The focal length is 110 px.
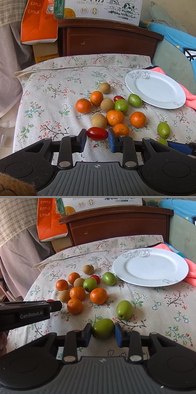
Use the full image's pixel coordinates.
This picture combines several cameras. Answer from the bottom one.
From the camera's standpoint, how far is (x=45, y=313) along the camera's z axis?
0.377 ft

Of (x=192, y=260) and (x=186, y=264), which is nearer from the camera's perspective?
(x=186, y=264)

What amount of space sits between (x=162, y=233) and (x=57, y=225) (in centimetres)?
50.6

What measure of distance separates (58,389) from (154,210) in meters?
0.541

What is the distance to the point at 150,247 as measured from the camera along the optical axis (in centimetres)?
32.5

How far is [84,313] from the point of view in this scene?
0.676 feet

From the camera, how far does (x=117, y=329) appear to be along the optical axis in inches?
4.56

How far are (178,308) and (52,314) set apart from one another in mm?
249

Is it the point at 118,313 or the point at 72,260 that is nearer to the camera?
the point at 118,313

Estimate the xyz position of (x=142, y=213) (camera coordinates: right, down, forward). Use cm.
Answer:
(17.6, -34.3, 34.1)

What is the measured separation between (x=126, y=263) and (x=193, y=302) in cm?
20.4

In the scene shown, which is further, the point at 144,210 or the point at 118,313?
the point at 144,210

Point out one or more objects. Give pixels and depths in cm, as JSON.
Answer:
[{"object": "white plate", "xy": [150, 281], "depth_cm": 21.2}, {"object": "smooth green jujube", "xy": [102, 328], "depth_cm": 12.9}]

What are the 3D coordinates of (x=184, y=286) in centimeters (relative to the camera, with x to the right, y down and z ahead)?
(20.1, -2.4, 20.5)

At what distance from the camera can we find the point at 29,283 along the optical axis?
0.585 meters

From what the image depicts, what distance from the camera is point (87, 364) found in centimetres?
5.2

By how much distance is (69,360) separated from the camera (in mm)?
55

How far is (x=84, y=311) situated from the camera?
0.208 m
